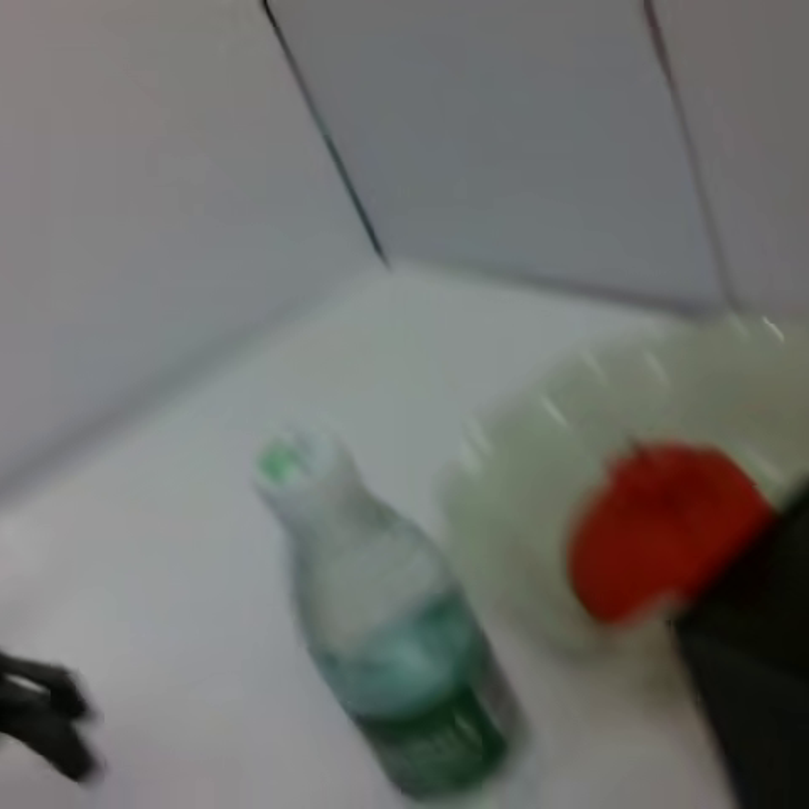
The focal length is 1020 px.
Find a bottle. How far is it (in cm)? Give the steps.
Location: (395, 639)
Edge pixels: (309, 647), (450, 574)
Span in pixels = sqrt((450 - 309)**2 + (647 - 574)**2) = 159 px
Physical span ~ 5.5 cm
Distance = focal length * physical span / span in pixels = 1020 * 5.5 / 159 = 35.3 cm
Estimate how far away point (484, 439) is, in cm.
53.5
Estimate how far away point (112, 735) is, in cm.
53.9
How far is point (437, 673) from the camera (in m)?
0.353
